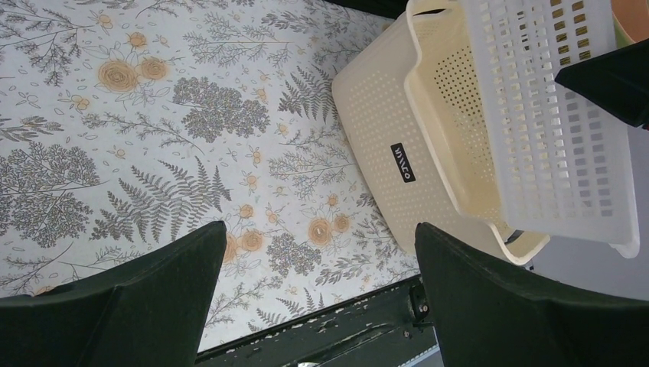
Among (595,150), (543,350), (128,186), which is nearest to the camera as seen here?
(543,350)

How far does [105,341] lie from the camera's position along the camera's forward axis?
0.07 meters

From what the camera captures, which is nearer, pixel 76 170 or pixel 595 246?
pixel 76 170

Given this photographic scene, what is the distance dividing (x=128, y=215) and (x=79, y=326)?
0.35 meters

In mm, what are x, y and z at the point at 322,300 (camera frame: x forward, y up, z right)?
(474, -164, -5)

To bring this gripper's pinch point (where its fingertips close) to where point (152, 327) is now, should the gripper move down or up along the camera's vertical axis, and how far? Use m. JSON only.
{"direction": "down", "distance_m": 0.019}

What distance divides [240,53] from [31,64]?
0.24 metres

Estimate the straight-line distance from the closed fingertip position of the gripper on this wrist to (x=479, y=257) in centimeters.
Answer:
6.9

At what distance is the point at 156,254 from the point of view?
10.1 cm

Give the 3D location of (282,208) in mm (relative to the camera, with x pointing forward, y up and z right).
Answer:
(467, -30, -62)

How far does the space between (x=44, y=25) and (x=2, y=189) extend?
0.603ft

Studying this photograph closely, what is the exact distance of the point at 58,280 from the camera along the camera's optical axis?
1.064 ft

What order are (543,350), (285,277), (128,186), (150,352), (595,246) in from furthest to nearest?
1. (595,246)
2. (285,277)
3. (128,186)
4. (150,352)
5. (543,350)

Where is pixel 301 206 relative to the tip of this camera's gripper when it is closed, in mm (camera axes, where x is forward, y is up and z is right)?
(335, -10, -33)

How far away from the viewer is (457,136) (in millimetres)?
668

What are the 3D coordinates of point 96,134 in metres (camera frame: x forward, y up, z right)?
(0.363, 0.058, -0.257)

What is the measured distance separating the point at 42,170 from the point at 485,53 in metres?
0.47

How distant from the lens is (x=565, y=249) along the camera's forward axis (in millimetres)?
729

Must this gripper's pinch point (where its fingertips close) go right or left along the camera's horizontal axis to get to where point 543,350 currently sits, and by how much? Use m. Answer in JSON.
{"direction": "right", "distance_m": 0.044}

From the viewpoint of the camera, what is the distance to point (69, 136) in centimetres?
34.9

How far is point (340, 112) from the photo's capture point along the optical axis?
1.752ft

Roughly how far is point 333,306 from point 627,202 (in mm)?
367

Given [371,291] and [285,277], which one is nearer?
[285,277]

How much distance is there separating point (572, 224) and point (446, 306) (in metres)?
0.30

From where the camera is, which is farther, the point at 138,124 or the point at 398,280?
the point at 398,280

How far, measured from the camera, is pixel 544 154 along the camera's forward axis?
1.074 ft

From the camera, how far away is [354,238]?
20.66 inches
